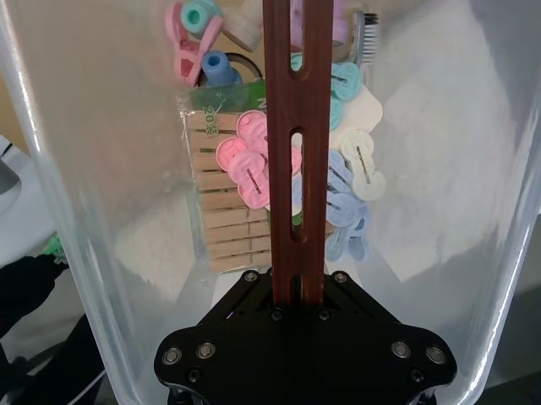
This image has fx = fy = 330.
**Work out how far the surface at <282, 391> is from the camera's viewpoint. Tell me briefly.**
The estimated depth of the surface at <282, 391> from the camera is 98 mm.

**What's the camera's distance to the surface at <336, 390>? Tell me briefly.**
The surface at <336, 390> lies at roughly 99 mm from the camera.

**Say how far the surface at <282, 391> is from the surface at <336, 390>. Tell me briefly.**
distance from the surface at <282, 391> to the surface at <336, 390> is roughly 16 mm

